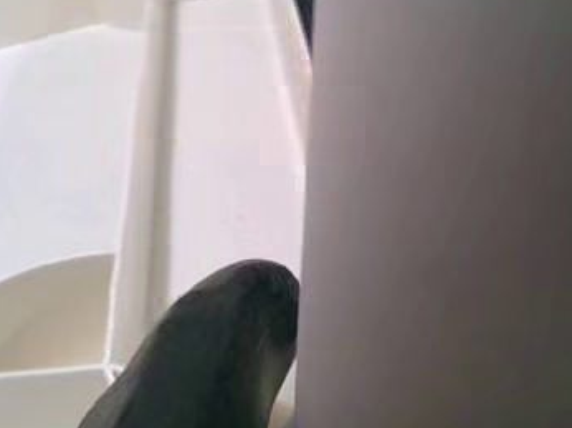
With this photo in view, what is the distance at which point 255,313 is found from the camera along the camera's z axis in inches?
2.95

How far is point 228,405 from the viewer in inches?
2.52

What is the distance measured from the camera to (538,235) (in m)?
0.050

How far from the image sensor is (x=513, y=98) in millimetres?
47

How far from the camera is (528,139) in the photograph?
0.047 m

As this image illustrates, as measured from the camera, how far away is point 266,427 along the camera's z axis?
2.86 inches
